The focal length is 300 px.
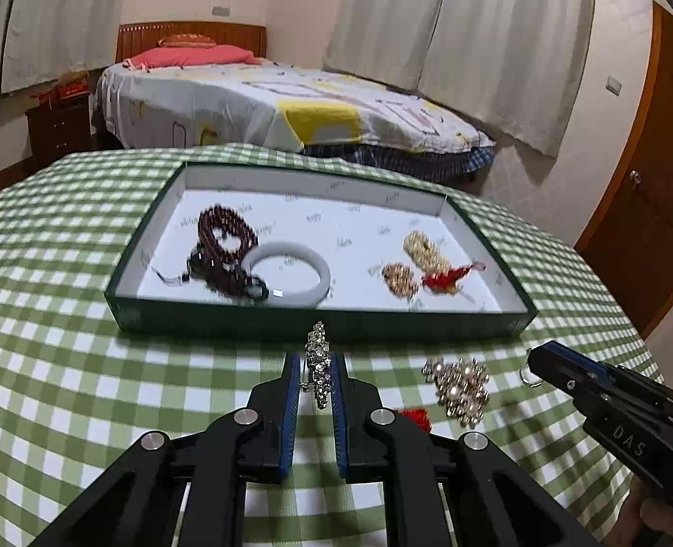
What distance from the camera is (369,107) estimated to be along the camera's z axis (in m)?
0.78

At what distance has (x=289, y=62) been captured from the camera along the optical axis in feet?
7.03

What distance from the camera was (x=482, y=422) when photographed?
17.2cm

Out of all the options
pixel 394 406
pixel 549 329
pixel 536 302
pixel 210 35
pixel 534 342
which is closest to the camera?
pixel 394 406

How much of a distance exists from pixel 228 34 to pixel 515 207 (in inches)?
102.33

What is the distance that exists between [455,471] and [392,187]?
338 millimetres

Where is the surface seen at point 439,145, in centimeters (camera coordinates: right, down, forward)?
(38.1, -47.0, 99.3)

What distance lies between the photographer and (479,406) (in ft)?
0.58

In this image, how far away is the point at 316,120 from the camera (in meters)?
0.54

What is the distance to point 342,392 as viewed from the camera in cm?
9.2

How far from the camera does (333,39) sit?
5.604 ft

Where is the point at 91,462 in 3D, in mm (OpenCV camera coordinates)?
(-126, 98, 93)

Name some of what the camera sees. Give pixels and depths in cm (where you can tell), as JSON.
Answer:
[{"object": "white bangle", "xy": [288, 275]}, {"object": "nightstand", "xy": [58, 128]}, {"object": "red charm", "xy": [444, 279], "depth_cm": 26.3}, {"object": "wooden door", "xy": [646, 189]}, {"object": "silver rhinestone brooch", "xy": [318, 361], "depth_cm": 12.6}, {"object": "green tray", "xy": [315, 322]}]

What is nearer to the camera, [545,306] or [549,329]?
[549,329]

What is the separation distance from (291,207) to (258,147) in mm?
229

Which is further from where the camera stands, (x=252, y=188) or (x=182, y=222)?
(x=252, y=188)

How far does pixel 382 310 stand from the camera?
0.587 feet

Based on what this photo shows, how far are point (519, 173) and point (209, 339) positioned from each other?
1.78 meters
